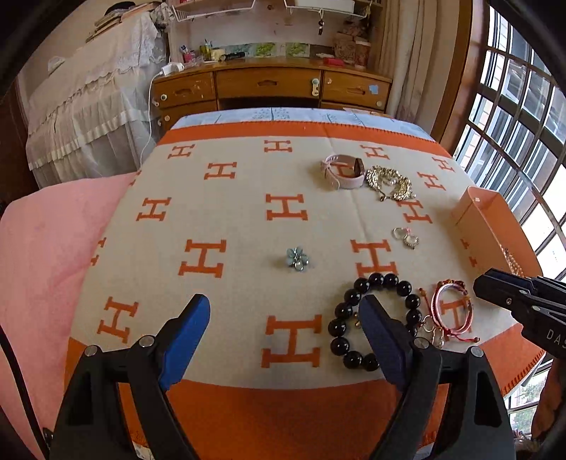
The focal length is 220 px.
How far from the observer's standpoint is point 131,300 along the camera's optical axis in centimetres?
17.5

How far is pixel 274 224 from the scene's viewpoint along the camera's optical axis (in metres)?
0.234

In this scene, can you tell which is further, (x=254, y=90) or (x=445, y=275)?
(x=254, y=90)

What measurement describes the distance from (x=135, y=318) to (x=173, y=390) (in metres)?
0.078

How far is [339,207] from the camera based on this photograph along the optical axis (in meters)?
0.252

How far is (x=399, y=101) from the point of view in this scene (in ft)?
2.615

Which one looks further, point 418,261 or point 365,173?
point 365,173

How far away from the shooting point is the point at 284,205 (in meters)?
0.252

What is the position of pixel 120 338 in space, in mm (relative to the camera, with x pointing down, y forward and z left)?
(94, 149, 153)

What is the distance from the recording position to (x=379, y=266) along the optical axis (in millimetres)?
202

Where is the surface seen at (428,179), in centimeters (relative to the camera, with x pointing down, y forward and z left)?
(-10.5, 30.5, -25.5)

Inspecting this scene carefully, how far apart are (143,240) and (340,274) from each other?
0.725ft

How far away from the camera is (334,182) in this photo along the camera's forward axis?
0.879ft

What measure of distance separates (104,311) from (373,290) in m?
0.274

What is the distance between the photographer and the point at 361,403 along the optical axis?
0.126 meters

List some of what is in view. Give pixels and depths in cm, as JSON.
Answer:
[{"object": "orange-and-cream blanket", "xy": [247, 219], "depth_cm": 23.8}]

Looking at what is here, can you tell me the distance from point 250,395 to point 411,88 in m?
1.202

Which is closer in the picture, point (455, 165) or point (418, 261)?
point (418, 261)
